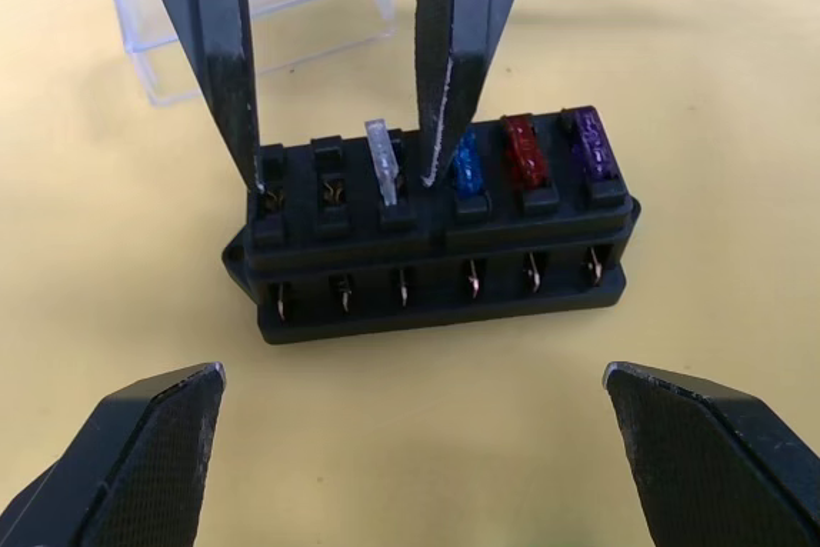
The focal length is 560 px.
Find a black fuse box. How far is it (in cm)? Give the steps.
Pixel: (332, 260)
Opposite edges: (225, 250), (636, 202)
Size in the image = √((636 - 225)² + (250 - 202)²) = 414 px
Actual size ≈ 10.8 cm
Depth = focal length · actual size / size in the image = 560 · 10.8 / 414 = 14.6 cm
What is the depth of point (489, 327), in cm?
15.4
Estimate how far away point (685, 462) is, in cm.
7.7
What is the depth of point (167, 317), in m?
0.163
